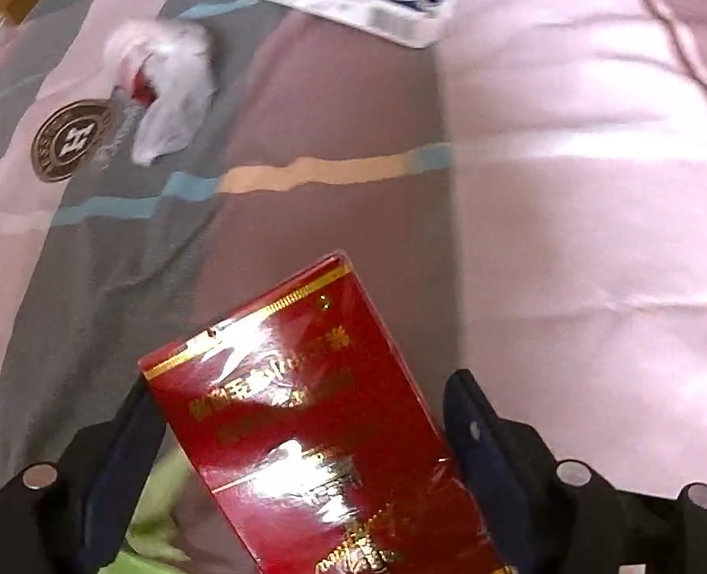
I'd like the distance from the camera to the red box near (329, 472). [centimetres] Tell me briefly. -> Roughly 10.4 centimeters.
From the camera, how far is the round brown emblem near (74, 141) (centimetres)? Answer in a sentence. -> It's 31.0 centimeters away.
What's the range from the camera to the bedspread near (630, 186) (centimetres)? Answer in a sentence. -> That's 18.4 centimeters.
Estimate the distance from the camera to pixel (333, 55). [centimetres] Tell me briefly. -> 26.8 centimeters, roughly.
